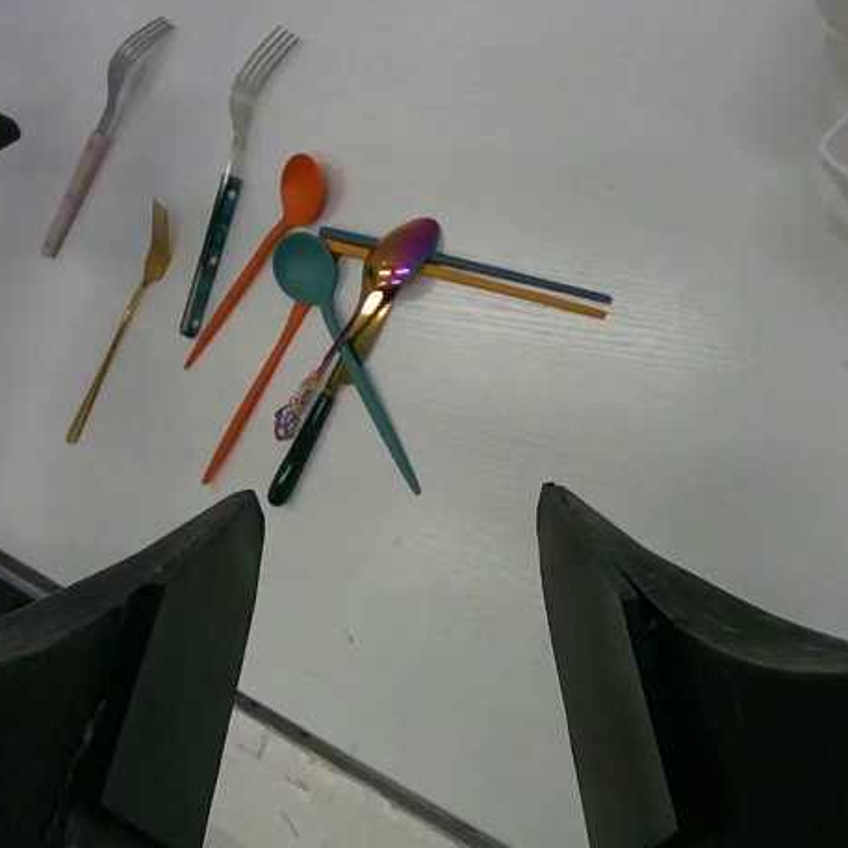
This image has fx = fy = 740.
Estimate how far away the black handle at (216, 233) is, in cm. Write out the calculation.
Actual size: about 11.4 cm
Edge pixels: (187, 336), (233, 176)
Size in pixels = sqrt((233 - 187)^2 + (336 - 176)^2) = 166 px
Depth = focal length * actual size / size in pixels = 740 * 11.4 / 166 = 50.8 cm
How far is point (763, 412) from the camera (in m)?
0.329
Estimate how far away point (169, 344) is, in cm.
52.8
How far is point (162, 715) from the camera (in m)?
0.094
